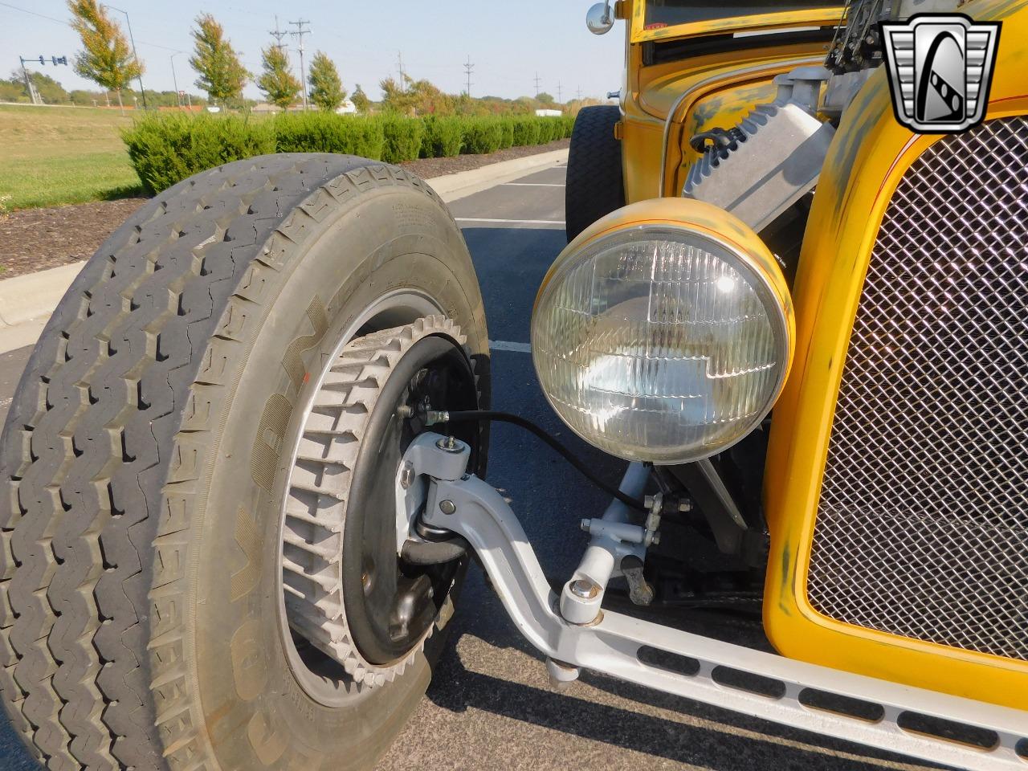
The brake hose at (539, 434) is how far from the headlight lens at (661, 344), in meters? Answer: Around 0.323 m.
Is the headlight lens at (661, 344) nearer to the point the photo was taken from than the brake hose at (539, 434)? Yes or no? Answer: yes
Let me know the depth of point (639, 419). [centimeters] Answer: 62.7 cm or so.
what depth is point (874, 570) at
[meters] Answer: The depth is 0.684 m.
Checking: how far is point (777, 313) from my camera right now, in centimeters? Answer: Estimated at 58.8 cm.
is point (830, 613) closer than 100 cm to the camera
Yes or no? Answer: yes
